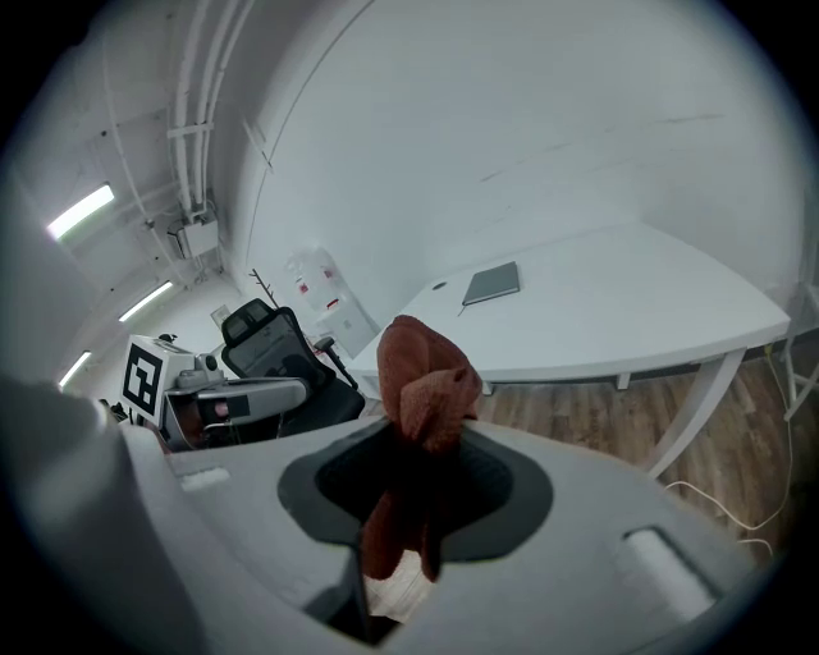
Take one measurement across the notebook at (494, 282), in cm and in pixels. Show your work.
Actual size ~ 16.3 cm
Opposite edges: (466, 292), (518, 275)
Size in the image = sqrt((518 - 466)**2 + (292 - 275)**2) = 55 px
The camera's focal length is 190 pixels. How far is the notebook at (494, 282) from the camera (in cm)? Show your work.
Distance from the camera = focal length * actual size / size in the image = 190 * 16.3 / 55 = 56.3 cm
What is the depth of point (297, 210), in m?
1.285
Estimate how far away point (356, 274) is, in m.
1.319
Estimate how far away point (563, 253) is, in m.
0.495
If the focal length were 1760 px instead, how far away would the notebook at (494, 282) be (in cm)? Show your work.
Distance from the camera = focal length * actual size / size in the image = 1760 * 16.3 / 55 = 521.6 cm
